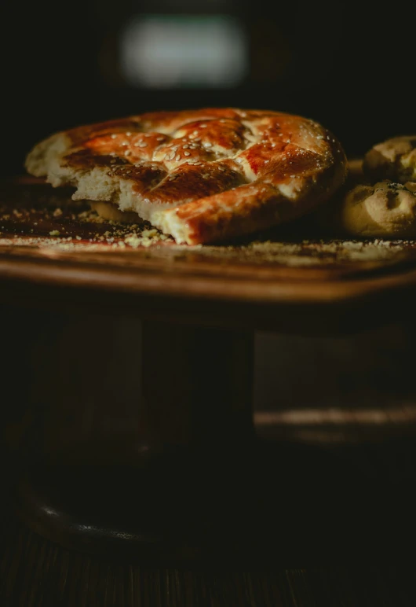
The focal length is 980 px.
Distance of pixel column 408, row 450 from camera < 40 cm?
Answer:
no
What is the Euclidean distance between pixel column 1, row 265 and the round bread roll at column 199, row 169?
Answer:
My estimate is 14.1 cm.
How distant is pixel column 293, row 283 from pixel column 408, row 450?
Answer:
approx 31.2 cm
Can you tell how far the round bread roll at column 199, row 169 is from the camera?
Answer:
Estimated at 62.8 cm.
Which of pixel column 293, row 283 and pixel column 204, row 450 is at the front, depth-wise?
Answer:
The nearer one is pixel column 293, row 283.
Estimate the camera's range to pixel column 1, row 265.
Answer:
58.3 cm or so.
